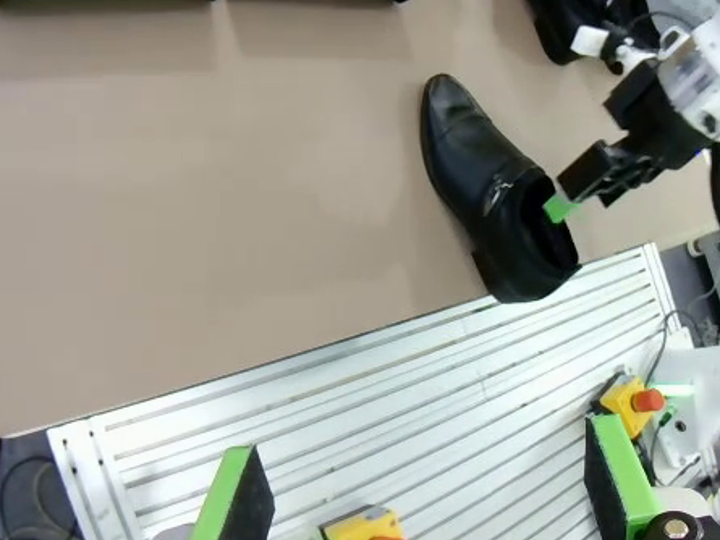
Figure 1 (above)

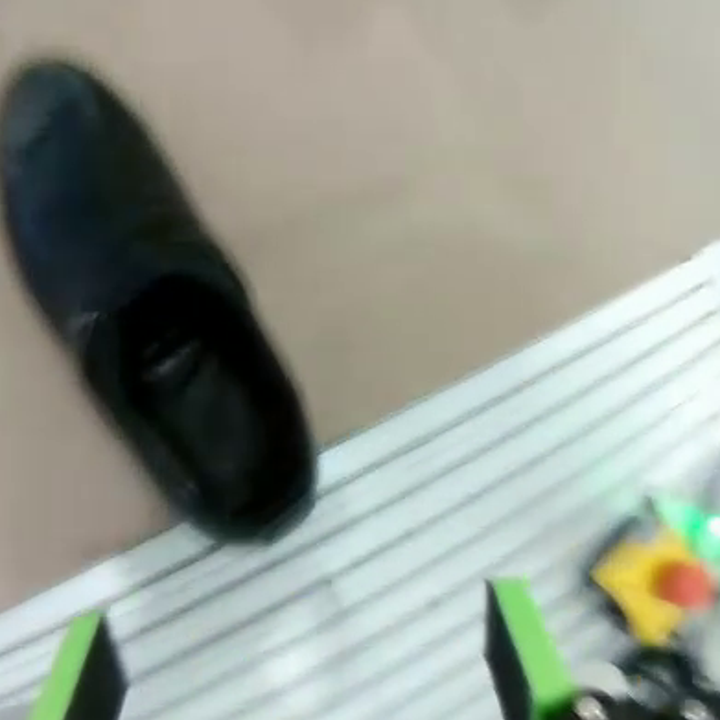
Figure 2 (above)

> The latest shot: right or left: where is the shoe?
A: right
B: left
B: left
